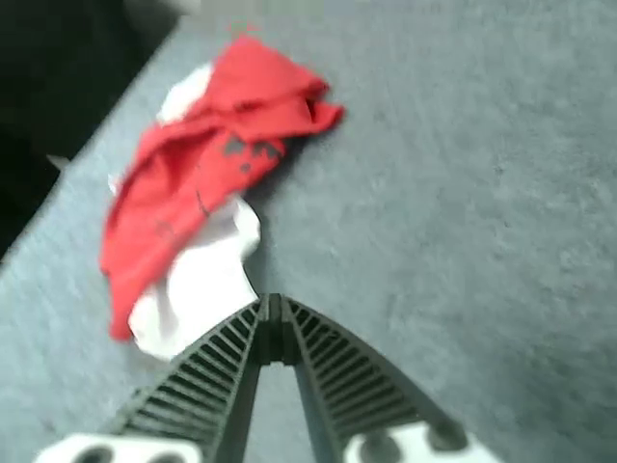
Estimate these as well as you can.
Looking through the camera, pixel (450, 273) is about 28.9 cm away.
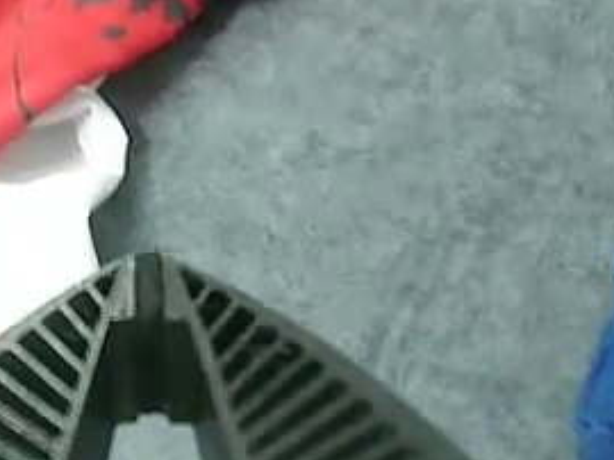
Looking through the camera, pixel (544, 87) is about 39.5 cm away.
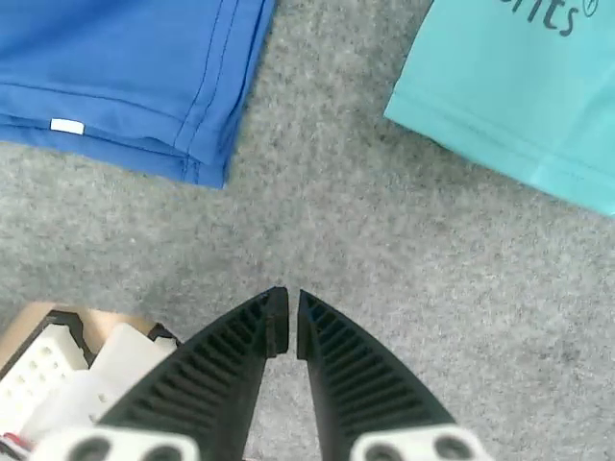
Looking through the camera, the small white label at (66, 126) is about 20.3 cm away.
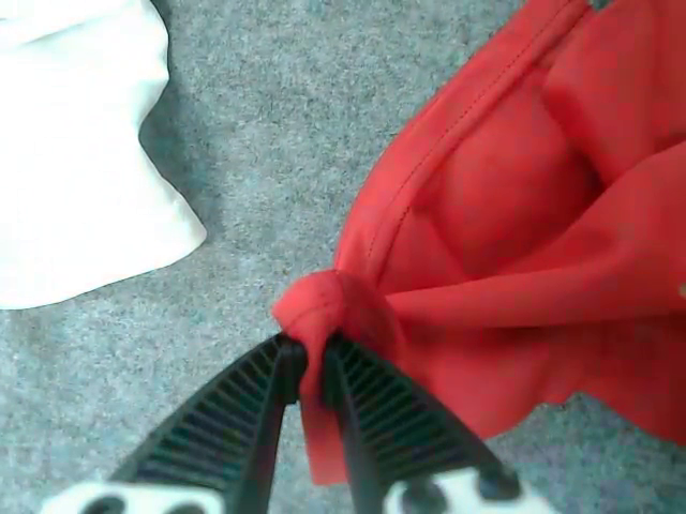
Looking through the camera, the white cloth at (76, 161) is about 17.3 cm away.
